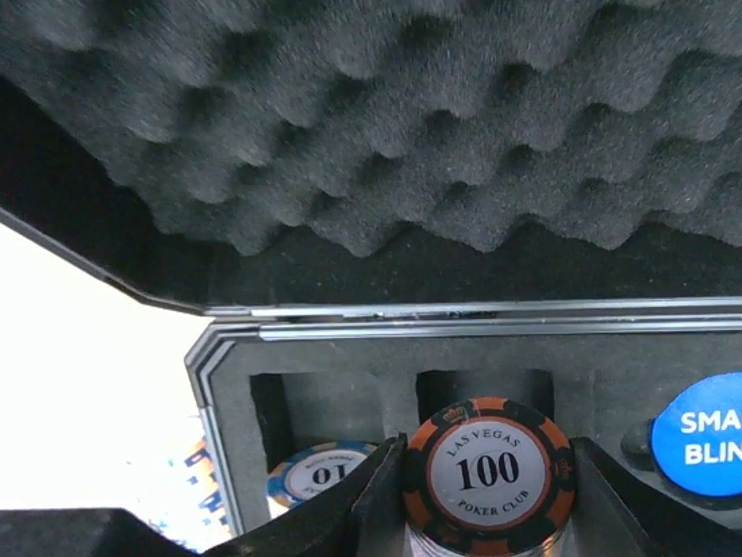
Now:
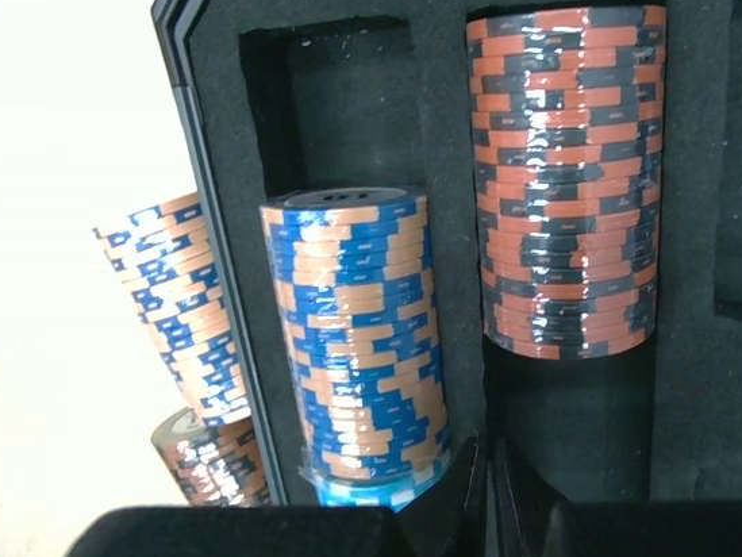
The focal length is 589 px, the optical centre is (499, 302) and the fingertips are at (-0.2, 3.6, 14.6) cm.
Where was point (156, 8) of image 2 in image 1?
[187, 358]
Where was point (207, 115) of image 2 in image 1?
[223, 423]
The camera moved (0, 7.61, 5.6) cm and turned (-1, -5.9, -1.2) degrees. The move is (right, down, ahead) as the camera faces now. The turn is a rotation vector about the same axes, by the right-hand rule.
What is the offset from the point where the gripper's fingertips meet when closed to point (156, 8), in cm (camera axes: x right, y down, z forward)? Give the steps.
In image 1: (187, 358)
Lens distortion: small
With the camera's turn undone = (187, 358) rotated by (1, 5.9, 1.2) degrees = (260, 340)
Disparity in y = 340 - 8 = 332 px
Pixels from centre = 340 - 302 = 38 px
Depth = (focal length * move down - pixels from centre * move ahead) / disparity = (589 * 7.61 - 38 * 5.6) / 332 = (4482.29 - 212.8) / 332 = 4269.49 / 332 = 12.9 cm
Right of the camera = (x - centre x) * depth / focal length = (156 - 499) * 12.9 / 589 = -7.5 cm
Down from the camera = (y - centre y) * depth / focal length = (8 - 302) * 12.9 / 589 = -6.4 cm
From the fingertips = (right, down, depth) - fingertips = (-7.5, -6.4, 12.9) - (-0.2, 3.6, 14.6) = (-7.3, -10.0, -1.7) cm
Between the fingers? no
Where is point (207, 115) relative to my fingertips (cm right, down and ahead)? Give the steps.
In image 1: (223, 423)
Lens distortion: small
With the camera's turn undone = (223, 423) rotated by (1, 5.9, 1.2) degrees = (292, 403)
Disparity in y = 403 - 115 = 288 px
Pixels from centre = 403 - 302 = 101 px
Depth = (focal length * move down - pixels from centre * move ahead) / disparity = (589 * 7.61 - 101 * 5.6) / 288 = (4482.29 - 565.6) / 288 = 3916.69 / 288 = 13.6 cm
Right of the camera = (x - centre x) * depth / focal length = (207 - 499) * 13.6 / 589 = -6.7 cm
Down from the camera = (y - centre y) * depth / focal length = (115 - 302) * 13.6 / 589 = -4.3 cm
From the fingertips = (right, down, depth) - fingertips = (-6.7, -4.3, 13.6) - (-0.2, 3.6, 14.6) = (-6.5, -7.9, -1.0) cm
Between the fingers? no
